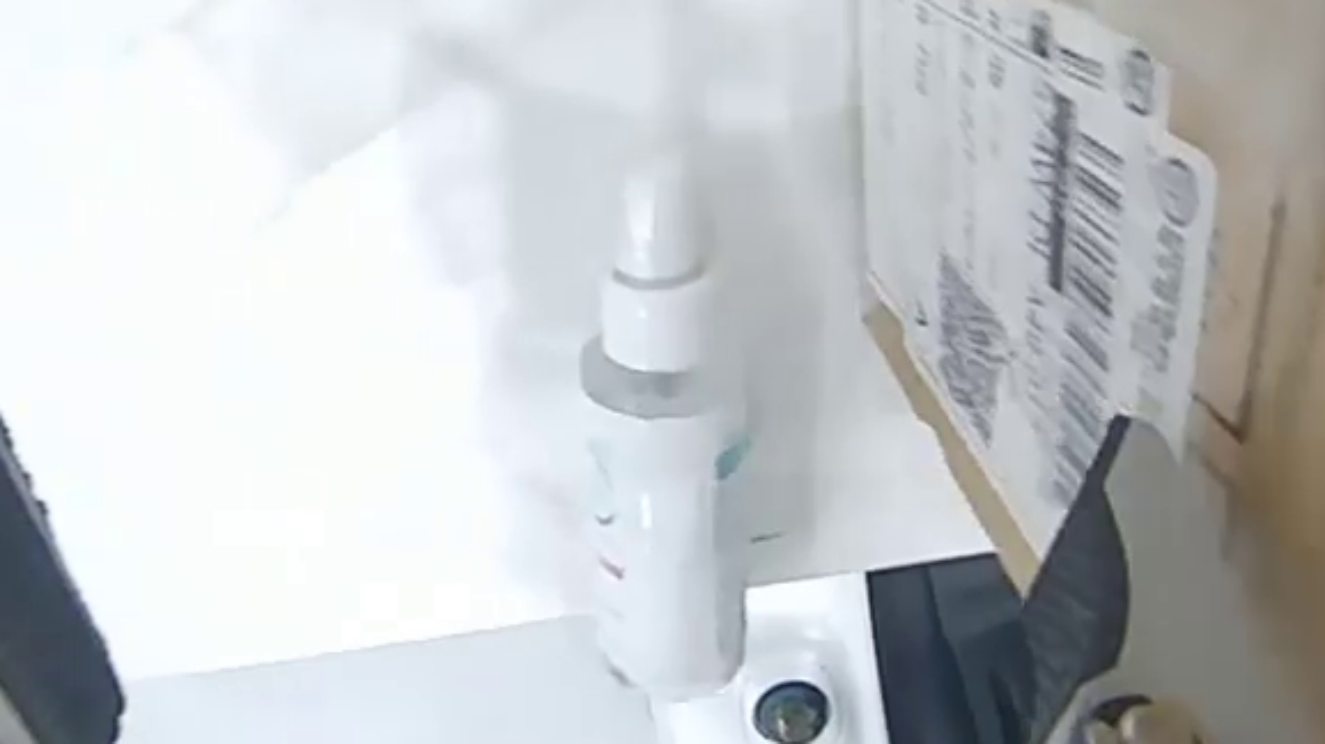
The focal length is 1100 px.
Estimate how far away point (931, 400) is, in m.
0.215
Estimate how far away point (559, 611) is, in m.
0.319
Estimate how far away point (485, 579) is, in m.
0.312
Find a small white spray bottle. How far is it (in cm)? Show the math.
Location: (660, 510)
Edges: (582, 434), (745, 422)
Apparent span = sqrt((745 - 582)**2 + (434 - 422)**2) = 163 px
True span ~ 3.7 cm
Distance from the camera = focal length * true span / apparent span = 1100 * 3.7 / 163 = 25.0 cm
